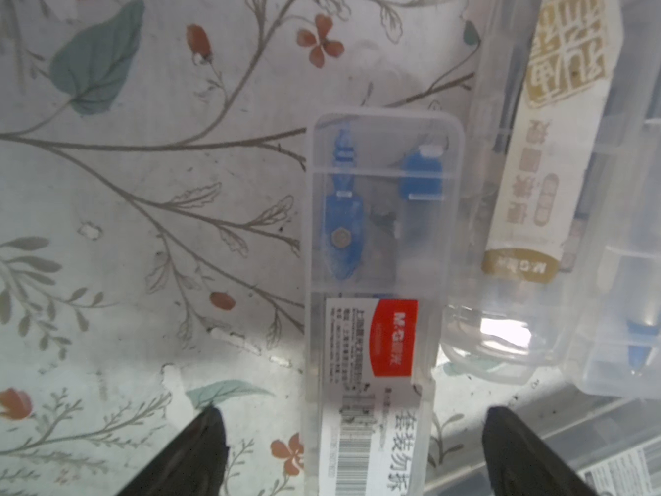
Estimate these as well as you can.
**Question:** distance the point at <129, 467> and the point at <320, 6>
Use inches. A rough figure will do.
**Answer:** ~6 inches.

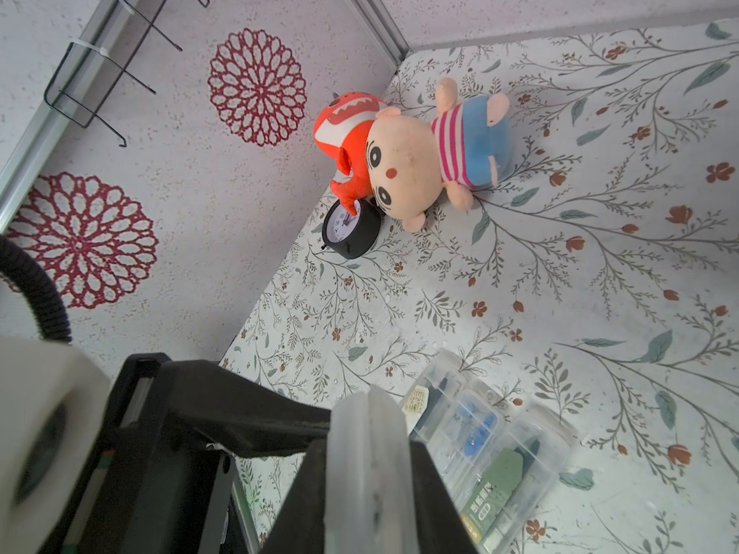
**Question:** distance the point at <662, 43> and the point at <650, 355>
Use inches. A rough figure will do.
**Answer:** ~12 inches.

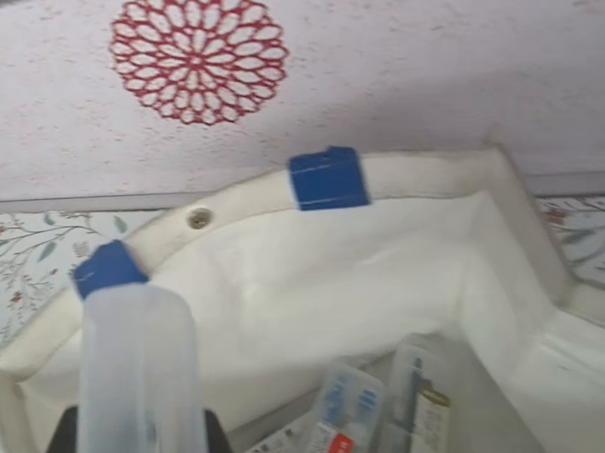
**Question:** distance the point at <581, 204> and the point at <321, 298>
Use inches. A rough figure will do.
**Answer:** ~11 inches.

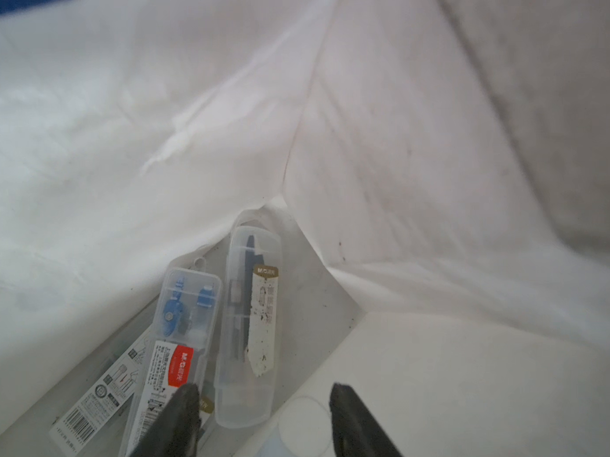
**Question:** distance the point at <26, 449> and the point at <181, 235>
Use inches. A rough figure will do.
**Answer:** ~7 inches.

